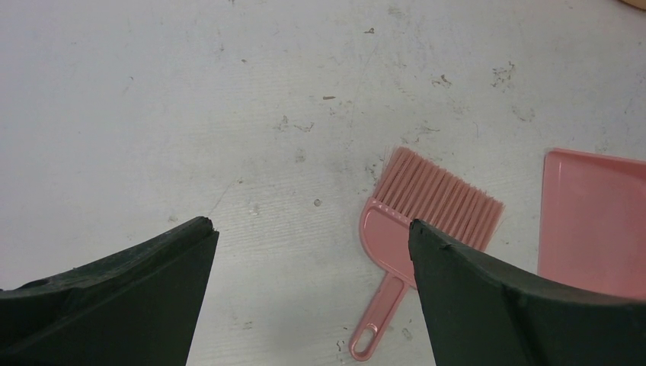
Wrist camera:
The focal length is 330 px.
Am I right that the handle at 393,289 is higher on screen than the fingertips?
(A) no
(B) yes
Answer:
(A) no
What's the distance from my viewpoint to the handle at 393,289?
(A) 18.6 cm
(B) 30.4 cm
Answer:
(B) 30.4 cm
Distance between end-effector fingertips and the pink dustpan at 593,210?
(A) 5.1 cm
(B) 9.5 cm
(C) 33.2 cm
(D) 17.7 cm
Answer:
(C) 33.2 cm
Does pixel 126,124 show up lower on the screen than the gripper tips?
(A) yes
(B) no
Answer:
(B) no
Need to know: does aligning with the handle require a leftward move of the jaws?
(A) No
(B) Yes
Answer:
(A) No
